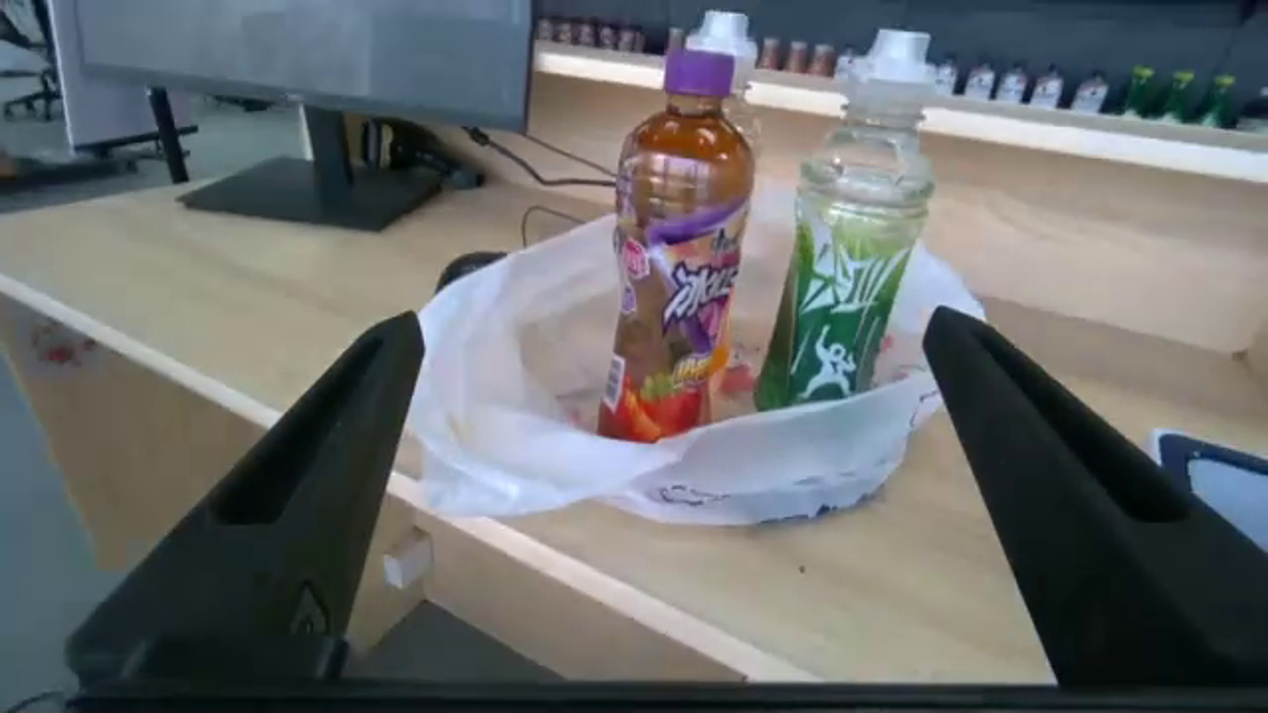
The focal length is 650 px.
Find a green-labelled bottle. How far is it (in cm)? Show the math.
Location: (852, 260)
Edge pixels: (795, 236), (907, 259)
Apparent size = √((907 − 795)² + (259 − 236)²) = 114 px
Actual size ≈ 5.7 cm
Depth = focal length × actual size / apparent size = 650 × 5.7 / 114 = 32.5 cm
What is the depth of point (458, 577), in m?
1.29
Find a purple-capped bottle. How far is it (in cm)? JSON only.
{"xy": [680, 238], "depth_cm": 28.7}
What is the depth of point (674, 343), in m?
0.32
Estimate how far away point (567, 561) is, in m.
0.31
